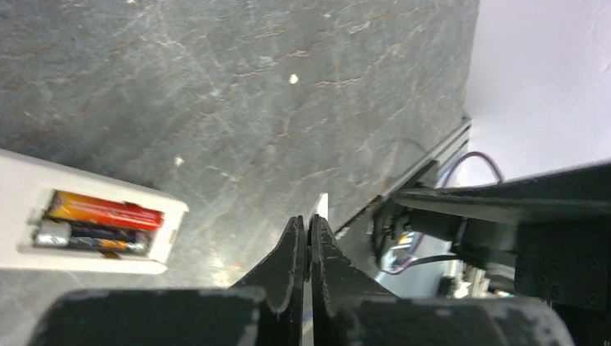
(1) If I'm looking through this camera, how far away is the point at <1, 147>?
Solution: about 4.9 in
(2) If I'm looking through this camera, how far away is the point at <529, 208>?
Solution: about 5.8 in
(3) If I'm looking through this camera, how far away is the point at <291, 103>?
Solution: about 9.5 in
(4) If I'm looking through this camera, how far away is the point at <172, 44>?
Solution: about 6.5 in
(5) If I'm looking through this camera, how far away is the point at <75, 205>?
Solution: about 5.1 in
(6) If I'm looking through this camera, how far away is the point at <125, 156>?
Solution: about 6.3 in
